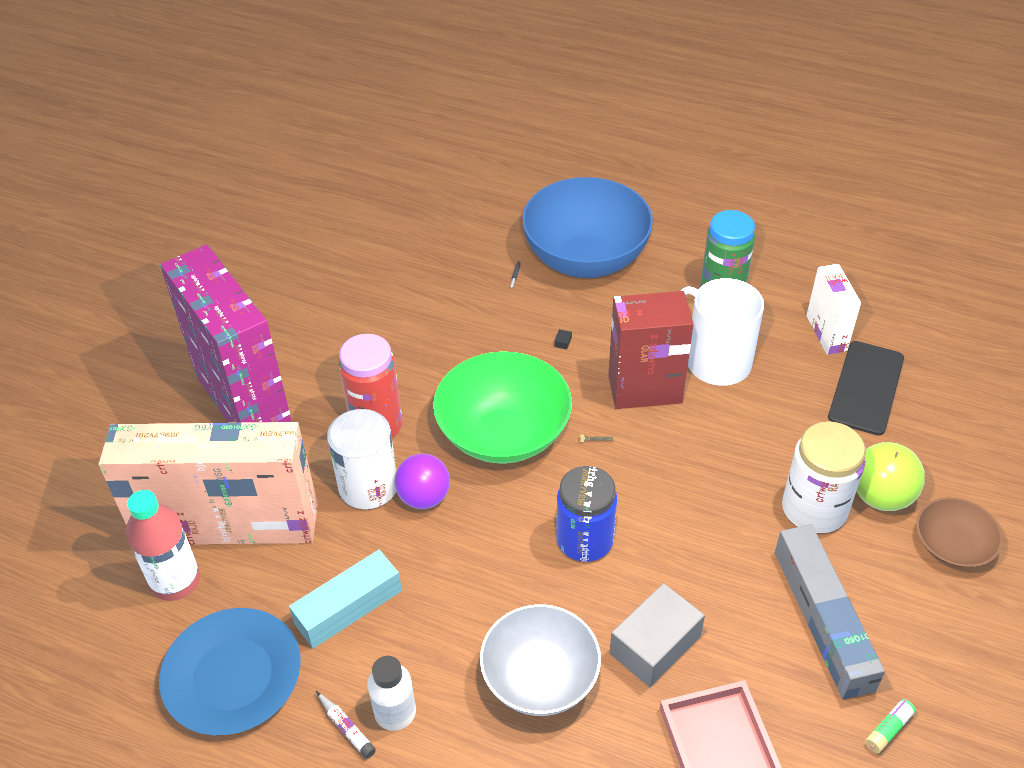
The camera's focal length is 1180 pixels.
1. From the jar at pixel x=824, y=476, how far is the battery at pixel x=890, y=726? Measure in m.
about 0.27 meters
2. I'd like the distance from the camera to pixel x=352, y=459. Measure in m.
about 1.36 meters
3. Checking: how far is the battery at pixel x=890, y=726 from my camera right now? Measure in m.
about 1.23 meters
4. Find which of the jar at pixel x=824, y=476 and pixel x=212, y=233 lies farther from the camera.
pixel x=212, y=233
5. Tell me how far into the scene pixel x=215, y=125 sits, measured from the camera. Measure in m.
about 1.97 meters
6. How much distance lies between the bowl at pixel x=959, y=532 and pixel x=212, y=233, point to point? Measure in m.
about 1.13 meters
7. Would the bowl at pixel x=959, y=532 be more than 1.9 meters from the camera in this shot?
nope
